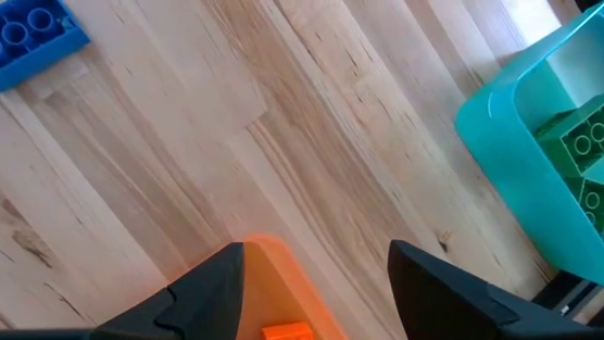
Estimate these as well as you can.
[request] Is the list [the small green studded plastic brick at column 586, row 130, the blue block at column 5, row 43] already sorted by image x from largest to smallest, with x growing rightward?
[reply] yes
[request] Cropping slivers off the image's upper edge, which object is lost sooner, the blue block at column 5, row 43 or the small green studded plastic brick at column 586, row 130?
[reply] the blue block
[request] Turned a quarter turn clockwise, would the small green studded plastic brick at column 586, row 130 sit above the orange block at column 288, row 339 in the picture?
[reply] no
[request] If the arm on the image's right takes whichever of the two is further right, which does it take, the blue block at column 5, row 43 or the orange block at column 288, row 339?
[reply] the orange block
